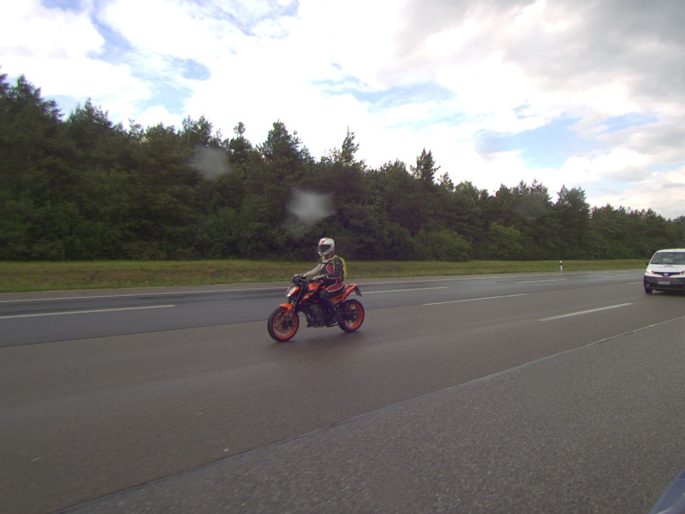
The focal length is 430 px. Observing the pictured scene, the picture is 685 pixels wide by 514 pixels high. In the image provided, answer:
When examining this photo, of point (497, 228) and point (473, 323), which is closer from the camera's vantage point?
point (473, 323)

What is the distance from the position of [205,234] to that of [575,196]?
5715cm

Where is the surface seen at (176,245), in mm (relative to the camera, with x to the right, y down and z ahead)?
(-11130, -747, 29086)

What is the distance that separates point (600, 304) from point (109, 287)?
18058mm

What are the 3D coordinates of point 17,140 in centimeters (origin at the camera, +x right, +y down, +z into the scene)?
(-1822, -634, 2467)

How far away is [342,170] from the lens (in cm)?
3763

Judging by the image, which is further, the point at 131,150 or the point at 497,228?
the point at 497,228

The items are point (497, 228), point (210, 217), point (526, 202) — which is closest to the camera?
point (210, 217)

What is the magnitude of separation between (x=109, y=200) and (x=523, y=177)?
5589cm

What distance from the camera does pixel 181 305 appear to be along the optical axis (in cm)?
1184

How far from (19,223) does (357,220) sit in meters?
21.9

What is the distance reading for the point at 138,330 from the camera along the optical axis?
8199 millimetres

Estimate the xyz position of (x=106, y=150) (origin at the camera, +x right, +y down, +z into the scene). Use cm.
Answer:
(-1643, -716, 3035)

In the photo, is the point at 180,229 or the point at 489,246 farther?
the point at 489,246

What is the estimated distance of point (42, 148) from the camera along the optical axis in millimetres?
25492

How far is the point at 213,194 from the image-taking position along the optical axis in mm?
35374

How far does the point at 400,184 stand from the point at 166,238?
92.6 feet

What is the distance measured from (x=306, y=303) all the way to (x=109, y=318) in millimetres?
4831

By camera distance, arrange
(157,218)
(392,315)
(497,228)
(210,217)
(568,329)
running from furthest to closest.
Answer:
(497,228) → (210,217) → (157,218) → (392,315) → (568,329)

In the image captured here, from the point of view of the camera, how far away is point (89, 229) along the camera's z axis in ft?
82.6

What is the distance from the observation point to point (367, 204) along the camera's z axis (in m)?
35.1

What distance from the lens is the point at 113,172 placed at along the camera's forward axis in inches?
1043

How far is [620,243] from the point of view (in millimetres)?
74542
